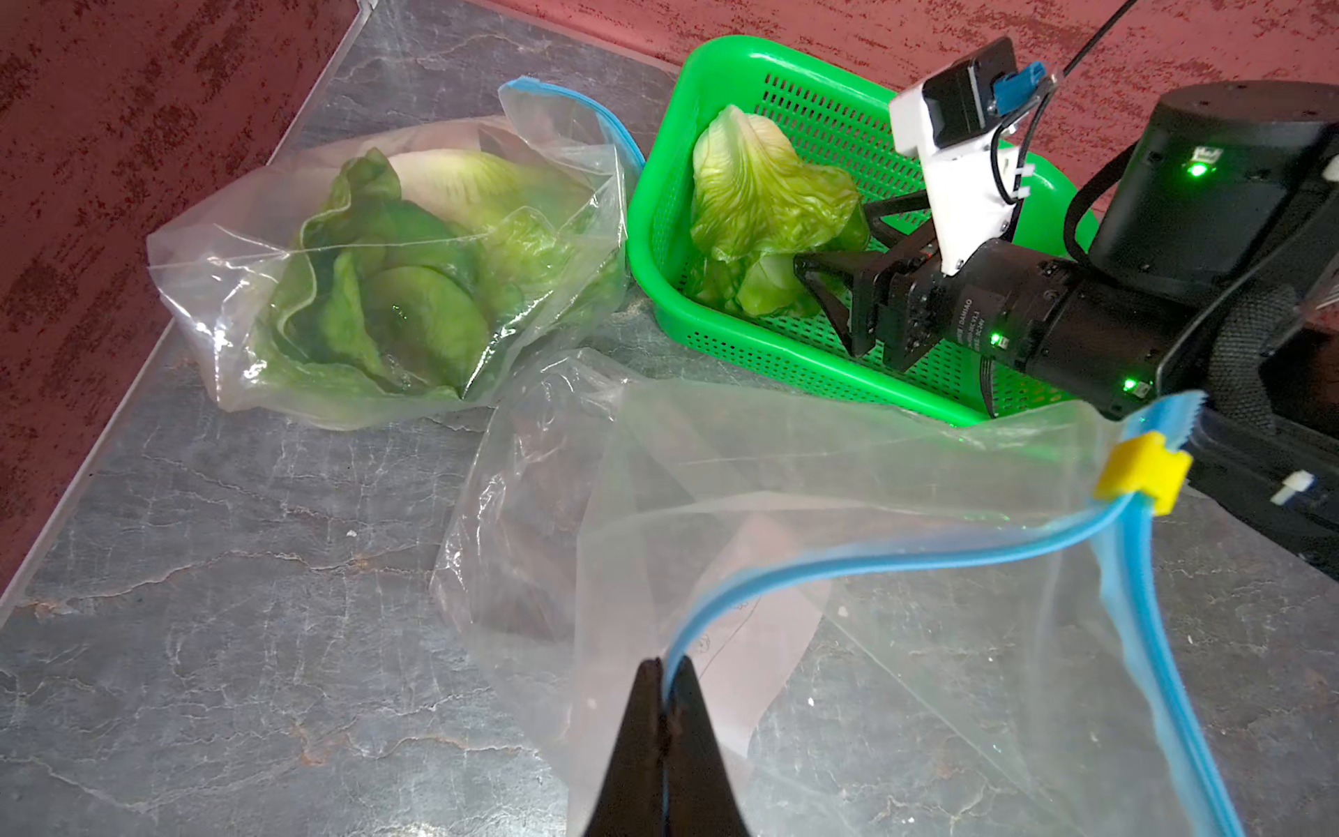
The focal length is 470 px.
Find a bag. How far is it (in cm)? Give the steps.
Pixel: (402, 259)
Edge pixels: (191, 345), (626, 201)
Apparent span = √((626 − 191)² + (345 − 201)²) = 458 px
True span ≈ 19.9 cm
Depth = focal length × true span ÷ apparent span = 470 × 19.9 ÷ 458 = 20.4 cm
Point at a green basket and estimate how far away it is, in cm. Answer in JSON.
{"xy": [830, 109], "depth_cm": 40.7}
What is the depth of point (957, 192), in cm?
24.5
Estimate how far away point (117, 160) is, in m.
0.312
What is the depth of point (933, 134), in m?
0.232
